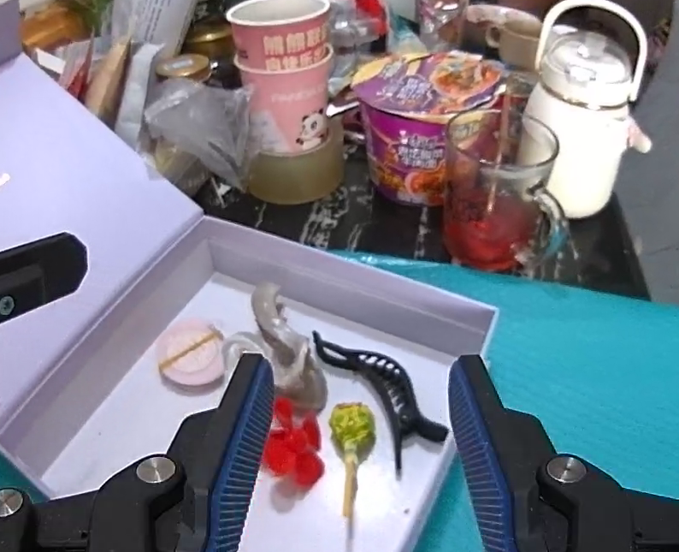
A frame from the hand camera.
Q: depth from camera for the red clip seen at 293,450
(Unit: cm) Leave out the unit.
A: 28.0
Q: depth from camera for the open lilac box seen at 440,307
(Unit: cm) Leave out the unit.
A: 32.1
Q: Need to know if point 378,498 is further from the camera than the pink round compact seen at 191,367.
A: nope
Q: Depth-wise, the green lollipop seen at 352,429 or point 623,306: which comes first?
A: green lollipop seen at 352,429
